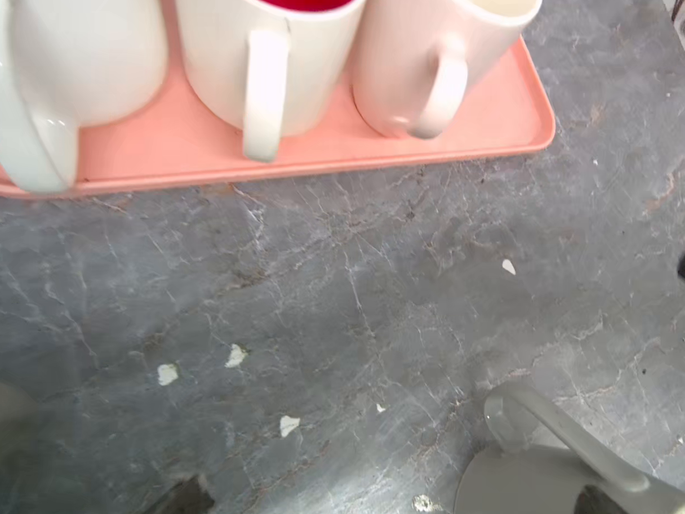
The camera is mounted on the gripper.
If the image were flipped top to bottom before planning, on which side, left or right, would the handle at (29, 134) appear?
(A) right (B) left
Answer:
B
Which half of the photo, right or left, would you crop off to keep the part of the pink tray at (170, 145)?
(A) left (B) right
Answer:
B
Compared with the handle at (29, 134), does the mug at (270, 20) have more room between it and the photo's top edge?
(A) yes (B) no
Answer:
B
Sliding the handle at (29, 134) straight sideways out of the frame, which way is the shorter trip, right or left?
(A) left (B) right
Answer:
A
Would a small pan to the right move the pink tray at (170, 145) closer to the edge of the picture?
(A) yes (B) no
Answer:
A
